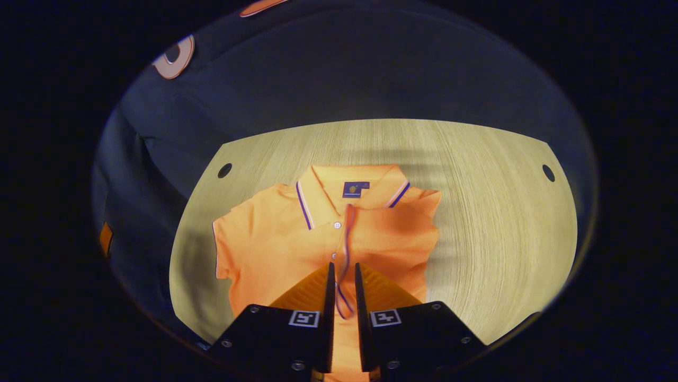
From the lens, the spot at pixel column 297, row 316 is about 6 cm away.
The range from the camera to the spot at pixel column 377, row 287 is 10 cm.
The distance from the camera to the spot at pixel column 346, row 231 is 21 cm.
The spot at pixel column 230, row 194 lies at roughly 32 cm from the camera.
